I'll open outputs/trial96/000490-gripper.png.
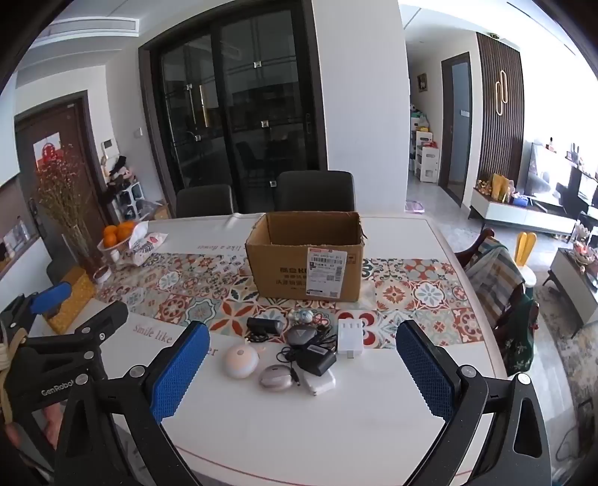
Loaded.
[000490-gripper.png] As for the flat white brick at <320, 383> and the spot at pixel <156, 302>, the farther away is the spot at pixel <156, 302>.
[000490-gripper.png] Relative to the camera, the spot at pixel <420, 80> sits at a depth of 295.4 centimetres.
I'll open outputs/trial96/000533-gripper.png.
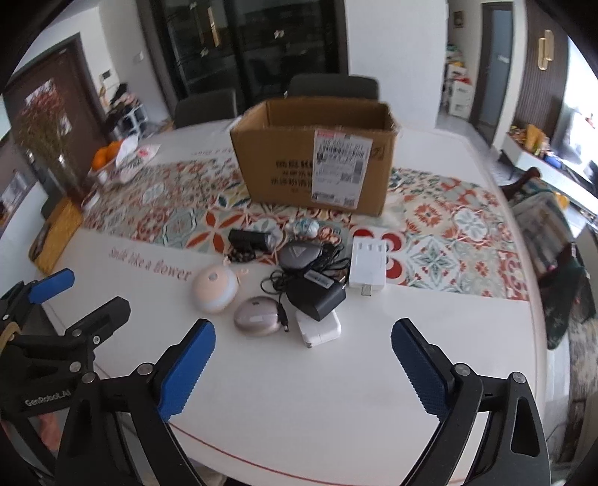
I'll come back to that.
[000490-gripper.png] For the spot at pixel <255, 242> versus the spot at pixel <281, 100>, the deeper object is the spot at pixel <281, 100>.
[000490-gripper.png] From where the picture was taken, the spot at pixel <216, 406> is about 32.8 centimetres away.
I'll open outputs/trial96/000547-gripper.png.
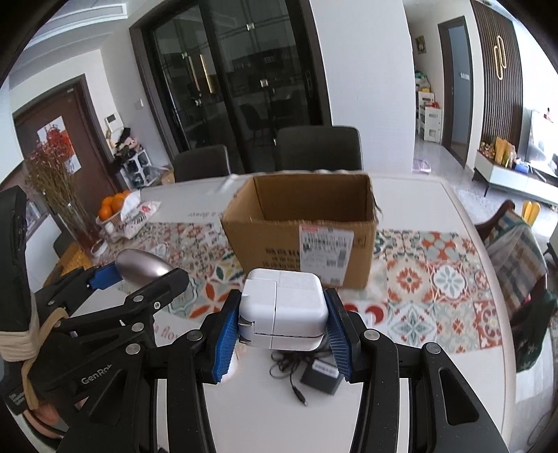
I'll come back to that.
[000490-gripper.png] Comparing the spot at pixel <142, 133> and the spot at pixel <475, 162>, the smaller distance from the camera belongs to the spot at pixel <142, 133>.
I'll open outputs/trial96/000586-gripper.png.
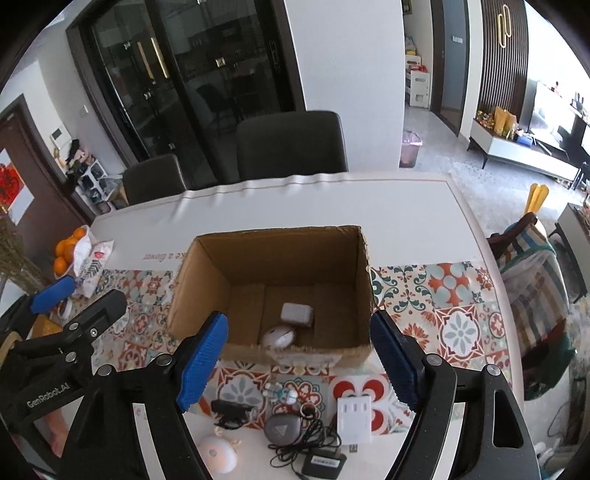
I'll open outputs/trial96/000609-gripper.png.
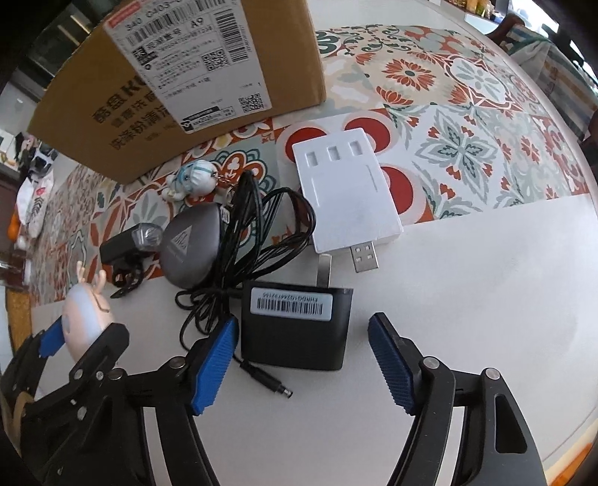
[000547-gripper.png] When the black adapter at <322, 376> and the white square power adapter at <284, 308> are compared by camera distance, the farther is the black adapter.
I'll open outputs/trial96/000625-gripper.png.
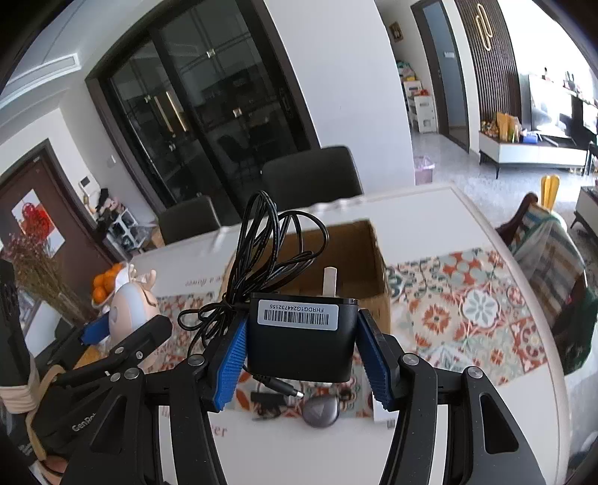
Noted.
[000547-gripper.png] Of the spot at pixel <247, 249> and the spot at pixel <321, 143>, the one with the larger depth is the spot at pixel <321, 143>.
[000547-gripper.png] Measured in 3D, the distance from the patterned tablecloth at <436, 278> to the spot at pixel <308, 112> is 147.4 centimetres.
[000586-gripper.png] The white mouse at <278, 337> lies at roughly 32.6 centimetres from the camera.
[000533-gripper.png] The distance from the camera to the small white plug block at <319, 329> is 24.3 centimetres.
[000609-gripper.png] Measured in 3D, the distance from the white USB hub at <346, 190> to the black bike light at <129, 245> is 16.2 centimetres.
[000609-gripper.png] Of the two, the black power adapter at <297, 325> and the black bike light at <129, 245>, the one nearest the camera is the black power adapter.
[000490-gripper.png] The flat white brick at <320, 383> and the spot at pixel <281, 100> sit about 177.9 centimetres from each other.
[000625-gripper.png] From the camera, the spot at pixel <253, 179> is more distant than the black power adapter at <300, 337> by 158.3 centimetres.
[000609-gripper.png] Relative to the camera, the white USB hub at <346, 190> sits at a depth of 12.3 centimetres.
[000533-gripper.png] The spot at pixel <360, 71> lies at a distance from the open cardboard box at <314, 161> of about 132.4 centimetres.
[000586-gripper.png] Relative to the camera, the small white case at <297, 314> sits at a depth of 32.7 centimetres.
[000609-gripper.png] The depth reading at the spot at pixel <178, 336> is 14.9 centimetres.
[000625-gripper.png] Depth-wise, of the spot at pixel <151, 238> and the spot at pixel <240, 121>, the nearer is the spot at pixel <240, 121>.
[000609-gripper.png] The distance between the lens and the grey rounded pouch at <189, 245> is 12.6 centimetres.
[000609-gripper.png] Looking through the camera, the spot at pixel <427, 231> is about 12.5 centimetres away.
